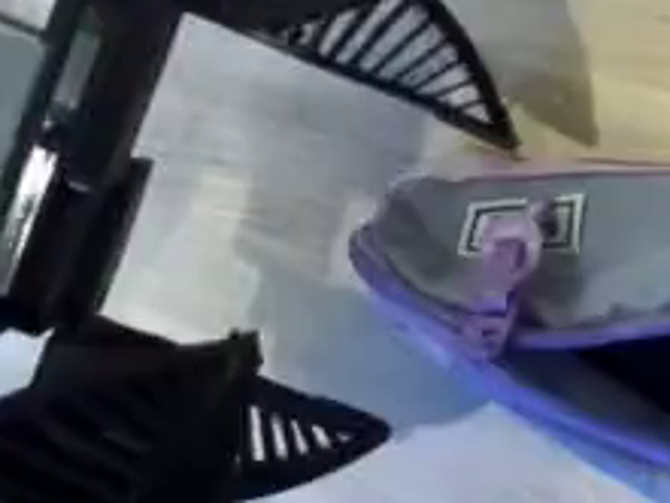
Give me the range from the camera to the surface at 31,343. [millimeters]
Roughly 504 mm
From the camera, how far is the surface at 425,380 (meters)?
Roughly 0.412 m
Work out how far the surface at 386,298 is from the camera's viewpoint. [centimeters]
Roughly 31.8 cm
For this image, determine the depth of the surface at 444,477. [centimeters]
Roughly 41.2 cm
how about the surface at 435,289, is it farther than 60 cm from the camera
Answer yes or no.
No
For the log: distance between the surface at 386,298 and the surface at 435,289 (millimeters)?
Roughly 15 mm
